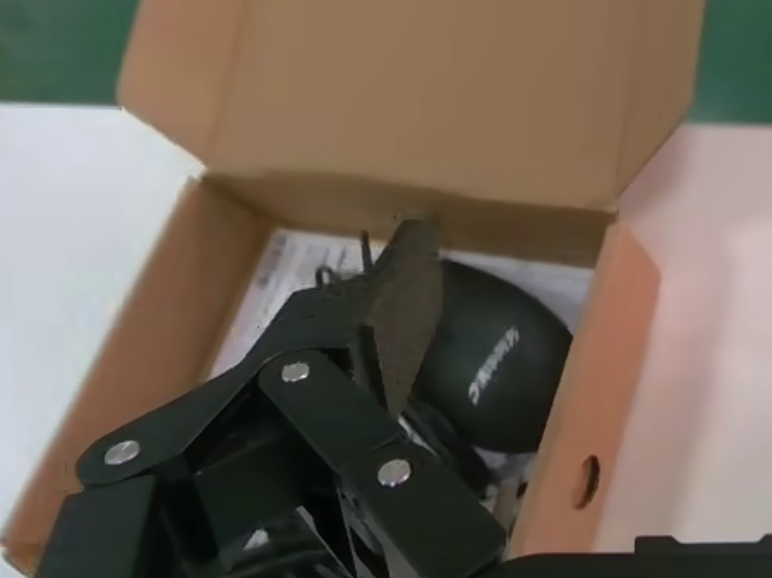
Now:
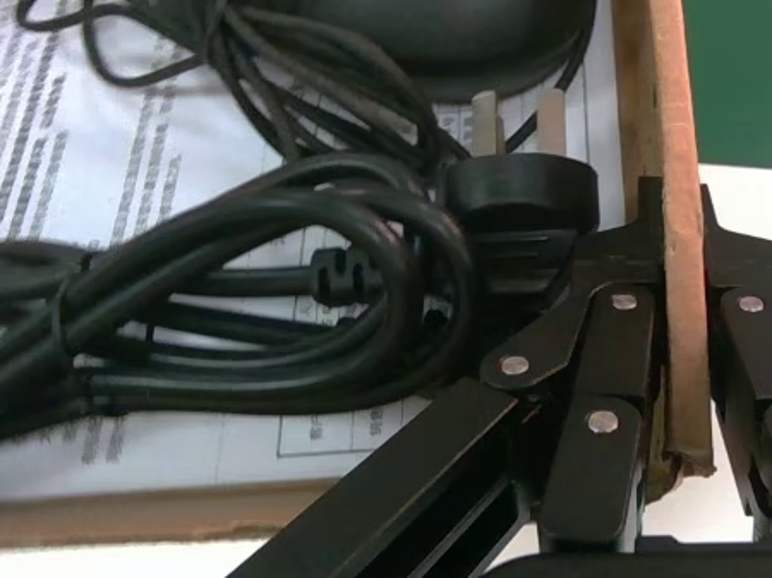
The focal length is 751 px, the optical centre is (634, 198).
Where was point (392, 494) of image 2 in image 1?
on the gripper
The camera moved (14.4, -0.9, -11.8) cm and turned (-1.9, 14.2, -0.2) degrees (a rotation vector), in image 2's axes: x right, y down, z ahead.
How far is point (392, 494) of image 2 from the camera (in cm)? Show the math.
Same point in image 1: it moves with the camera, so can't triangulate
Depth by eye ≈ 7.9 cm
